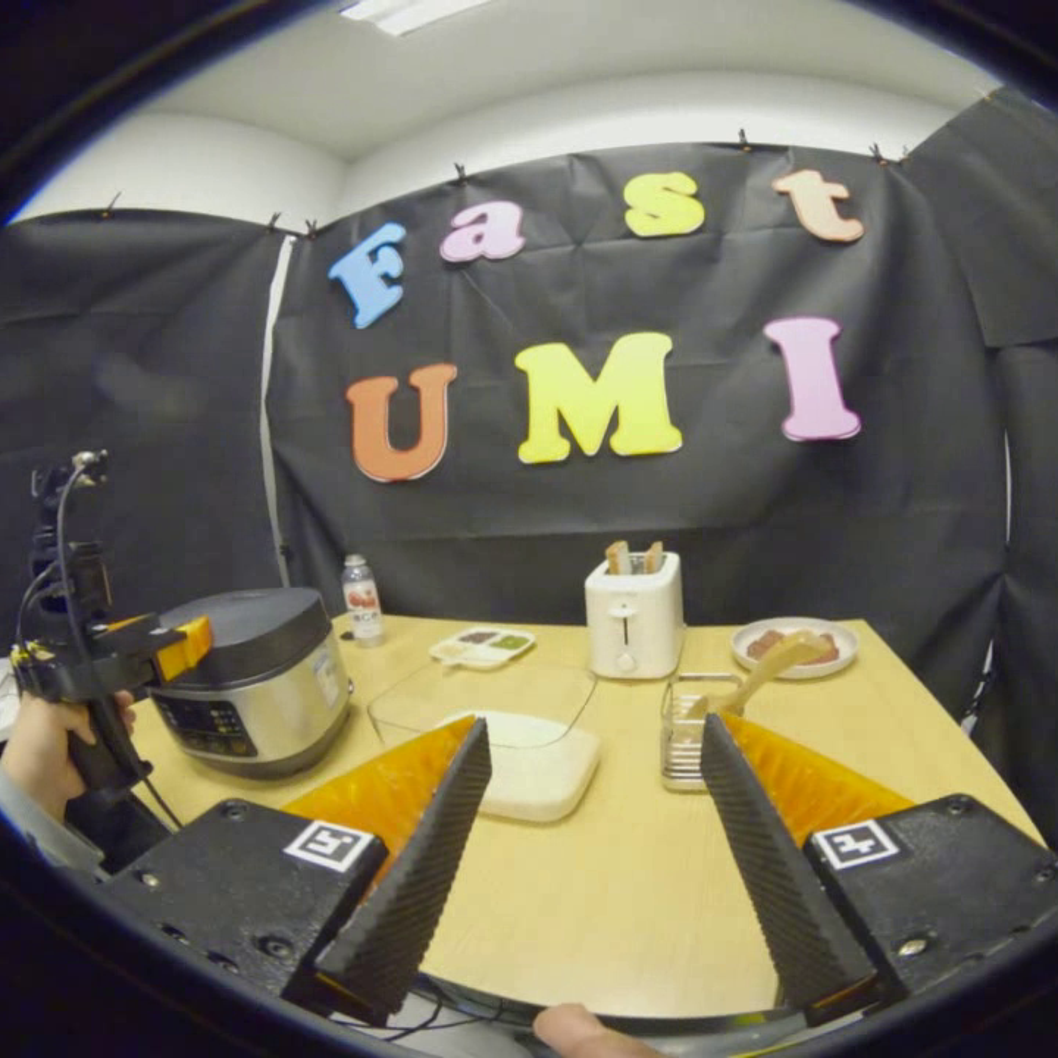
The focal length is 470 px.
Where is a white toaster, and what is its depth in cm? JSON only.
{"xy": [634, 616], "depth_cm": 63.8}
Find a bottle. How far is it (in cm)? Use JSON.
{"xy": [362, 595], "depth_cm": 81.0}
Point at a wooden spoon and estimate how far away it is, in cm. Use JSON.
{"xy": [764, 669], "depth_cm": 36.1}
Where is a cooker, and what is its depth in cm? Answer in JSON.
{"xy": [254, 694], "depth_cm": 34.7}
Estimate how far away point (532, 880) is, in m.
0.27
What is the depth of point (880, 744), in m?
0.39
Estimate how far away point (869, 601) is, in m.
0.86
